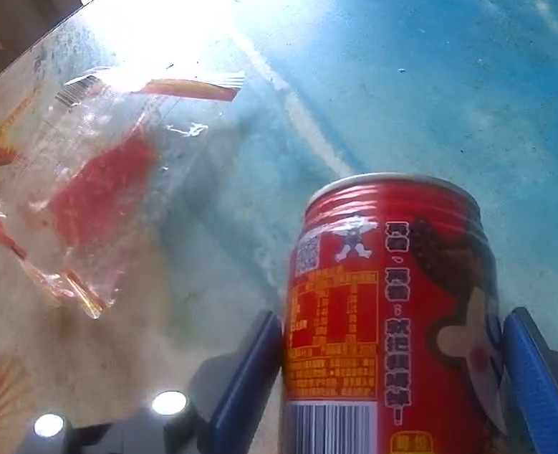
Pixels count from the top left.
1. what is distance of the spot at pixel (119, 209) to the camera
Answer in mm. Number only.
233
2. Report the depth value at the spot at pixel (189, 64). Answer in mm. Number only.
280
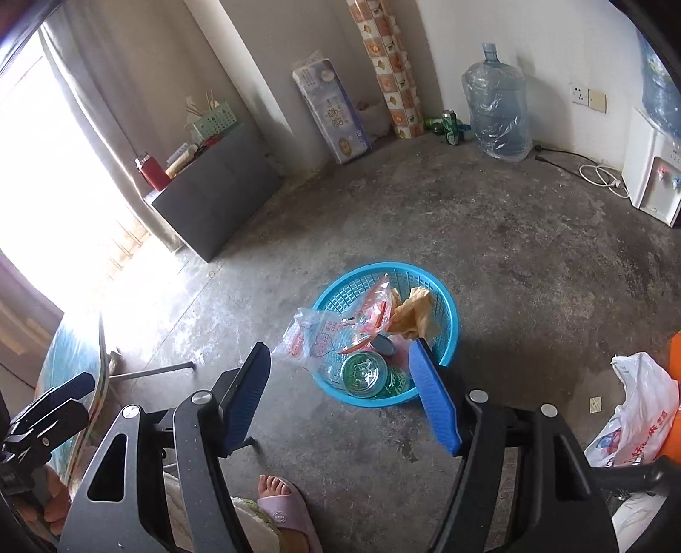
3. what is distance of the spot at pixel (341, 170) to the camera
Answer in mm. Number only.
1175
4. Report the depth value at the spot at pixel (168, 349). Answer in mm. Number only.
892
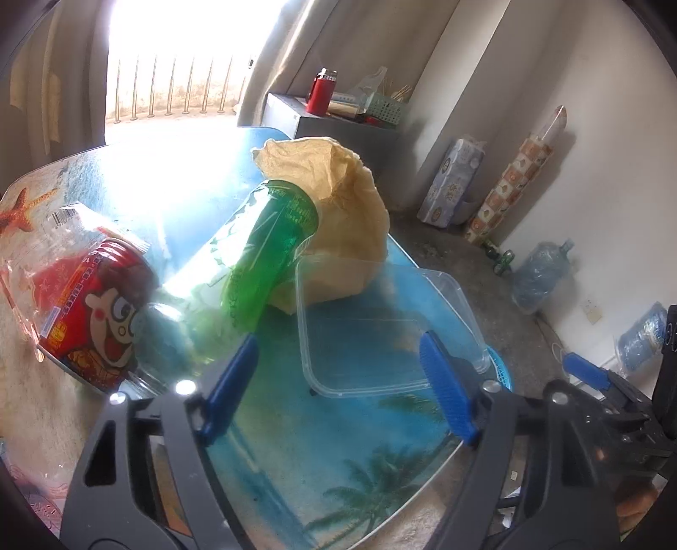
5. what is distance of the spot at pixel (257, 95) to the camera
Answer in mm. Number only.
963
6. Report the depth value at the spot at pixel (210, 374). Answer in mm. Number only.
75
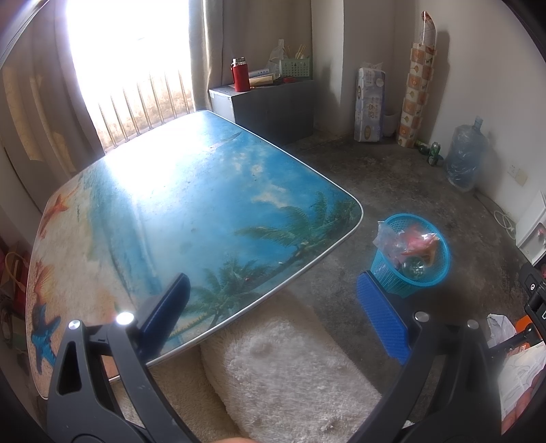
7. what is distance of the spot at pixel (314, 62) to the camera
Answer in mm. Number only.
1143
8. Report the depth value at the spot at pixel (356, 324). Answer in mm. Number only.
570
